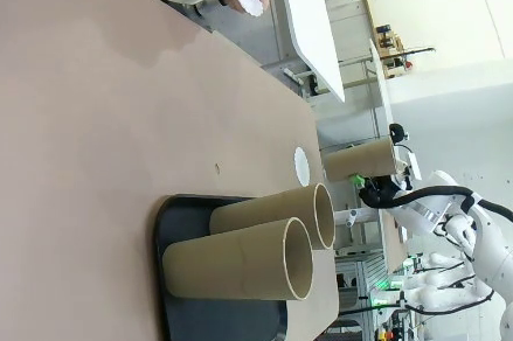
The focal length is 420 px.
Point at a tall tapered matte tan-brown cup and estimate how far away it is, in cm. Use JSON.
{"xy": [262, 262], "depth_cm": 41.0}
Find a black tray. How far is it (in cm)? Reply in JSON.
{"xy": [217, 338], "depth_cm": 57.0}
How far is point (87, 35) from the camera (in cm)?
39.6
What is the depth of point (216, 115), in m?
0.64
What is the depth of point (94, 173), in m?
0.40
